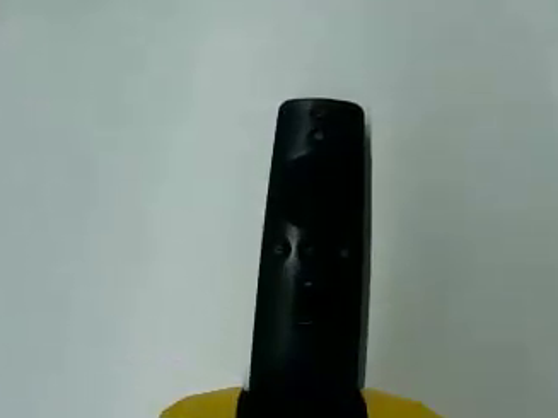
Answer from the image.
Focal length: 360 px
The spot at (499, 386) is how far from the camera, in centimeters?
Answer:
11.7
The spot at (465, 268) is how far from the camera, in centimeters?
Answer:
13.6
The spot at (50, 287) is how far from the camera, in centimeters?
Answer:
15.2
